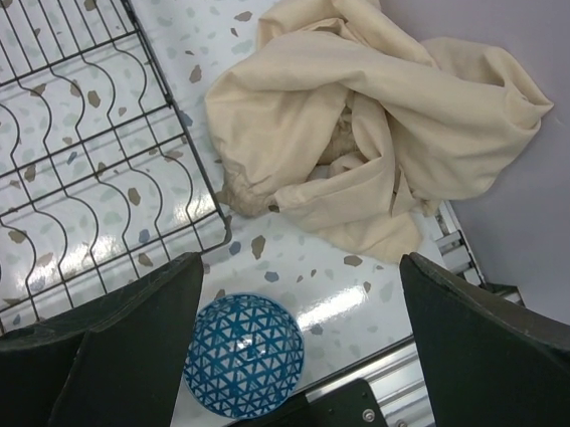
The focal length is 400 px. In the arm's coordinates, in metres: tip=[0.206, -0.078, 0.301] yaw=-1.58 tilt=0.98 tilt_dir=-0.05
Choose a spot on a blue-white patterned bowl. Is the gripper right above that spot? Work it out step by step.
Blue-white patterned bowl: pixel (245, 360)
Where the gripper would land: (285, 253)
Error right in the picture ≈ -0.035 m
Error up in the picture ≈ -0.094 m
Picture right, in the arm's axes = (cos(yaw), sin(yaw)) = (cos(-1.58), sin(-1.58)) = (-0.009, -1.000)
Picture up, in the arm's axes = (-sin(yaw), cos(yaw)) = (1.000, -0.009)
Move = error right × picture right + error up × picture up = -0.035 × (-0.009, -1.000) + (-0.094) × (1.000, -0.009) = (-0.094, 0.036) m
New position = tip + move = (0.206, -0.078) + (-0.094, 0.036) = (0.112, -0.042) m
Length of the move = √((-0.094)² + 0.036²) = 0.101 m
Lined up (within 0.02 m)? 0.101 ≥ 0.02, so no
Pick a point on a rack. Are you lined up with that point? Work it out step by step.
Rack: pixel (92, 191)
Where the gripper would land: (285, 253)
Error right in the picture ≈ -0.212 m
Error up in the picture ≈ 0.066 m
Picture right, in the arm's axes = (cos(yaw), sin(yaw)) = (cos(-1.58), sin(-1.58)) = (-0.009, -1.000)
Picture up, in the arm's axes = (-sin(yaw), cos(yaw)) = (1.000, -0.009)
Move = error right × picture right + error up × picture up = -0.212 × (-0.009, -1.000) + 0.066 × (1.000, -0.009) = (0.068, 0.211) m
New position = tip + move = (0.206, -0.078) + (0.068, 0.211) = (0.274, 0.133) m
Length of the move = √(0.068² + 0.211²) = 0.222 m
Lined up (within 0.02 m)? 0.222 ≥ 0.02, so no
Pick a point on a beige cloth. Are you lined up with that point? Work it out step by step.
Beige cloth: pixel (414, 124)
Where the gripper would land: (285, 253)
Error right in the picture ≈ 0.107 m
Error up in the picture ≈ 0.109 m
Picture right, in the arm's axes = (cos(yaw), sin(yaw)) = (cos(-1.58), sin(-1.58)) = (-0.009, -1.000)
Picture up, in the arm's axes = (-sin(yaw), cos(yaw)) = (1.000, -0.009)
Move = error right × picture right + error up × picture up = 0.107 × (-0.009, -1.000) + 0.109 × (1.000, -0.009) = (0.108, -0.108) m
New position = tip + move = (0.206, -0.078) + (0.108, -0.108) = (0.314, -0.186) m
Length of the move = √(0.108² + (-0.108)²) = 0.153 m
Lined up (within 0.02 m)? 0.153 ≥ 0.02, so no
